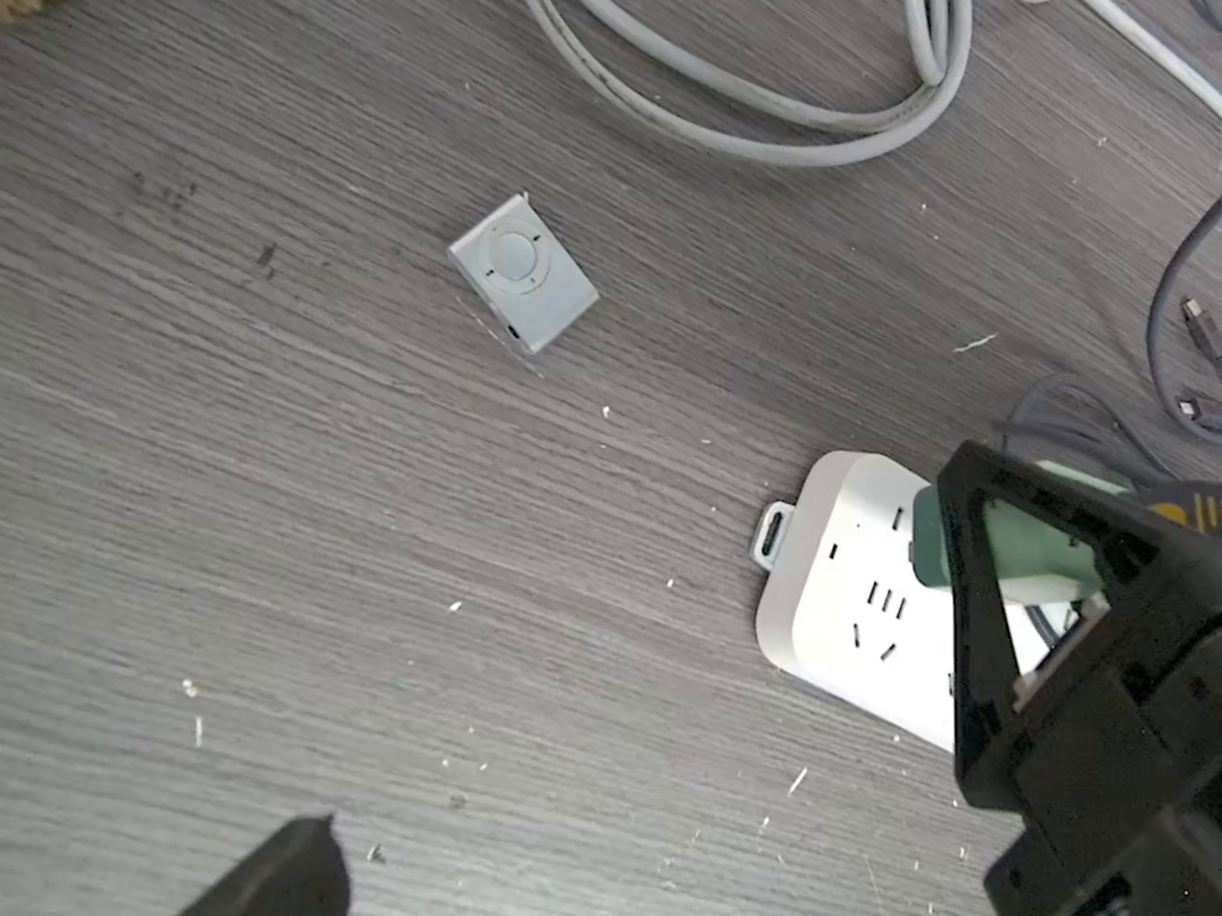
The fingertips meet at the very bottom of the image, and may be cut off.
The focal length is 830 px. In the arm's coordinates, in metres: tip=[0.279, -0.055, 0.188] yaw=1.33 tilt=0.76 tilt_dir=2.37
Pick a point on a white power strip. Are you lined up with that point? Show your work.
White power strip: at (848, 618)
Going straight down, the gripper lands at: (480, 678)
Error right in the image ~ 0.110 m
Error up in the image ~ 0.015 m
Image right, in the arm's axes = (cos(yaw), sin(yaw)) = (cos(1.33), sin(1.33)) = (0.238, 0.971)
Image up, in the arm's axes = (-sin(yaw), cos(yaw)) = (-0.971, 0.238)
Move = error right * image right + error up * image up = 0.110 * (0.238, 0.971) + 0.015 * (-0.971, 0.238) = (0.012, 0.110) m
New position = tip + move = (0.279, -0.055) + (0.012, 0.110) = (0.291, 0.055) m
Length of the move = sqrt(0.012**2 + 0.110**2) = 0.111 m
Lined up (within 0.02 m)? 0.111 >= 0.02, so no
